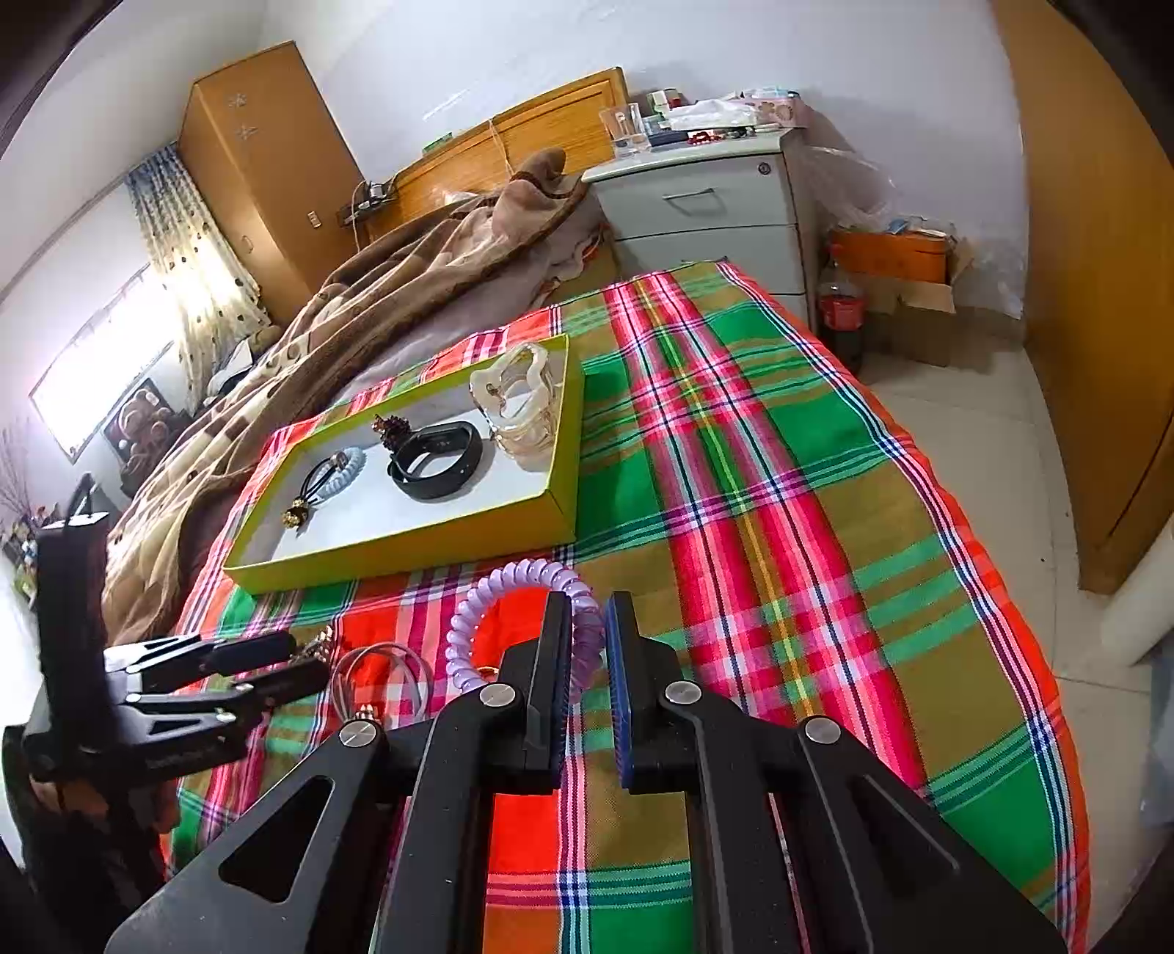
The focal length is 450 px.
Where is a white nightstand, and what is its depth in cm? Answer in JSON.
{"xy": [731, 200], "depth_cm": 65.9}
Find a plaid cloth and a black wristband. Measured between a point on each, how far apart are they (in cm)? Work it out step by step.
Plaid cloth: pixel (780, 534), depth: about 17.0 cm
Black wristband: pixel (442, 439), depth: about 29.0 cm
Offset in the image plane: about 18.2 cm
Depth offset = 29.0 - 17.0 = 12.0 cm
Straight-line distance = sqrt(offset in the image plane^2 + depth offset^2) = sqrt(18.2^2 + 12.0^2) = 21.8 cm
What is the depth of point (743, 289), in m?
0.315
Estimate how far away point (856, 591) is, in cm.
14.1
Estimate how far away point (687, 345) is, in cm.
28.6
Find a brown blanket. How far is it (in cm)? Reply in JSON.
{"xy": [454, 246], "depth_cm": 100.4}
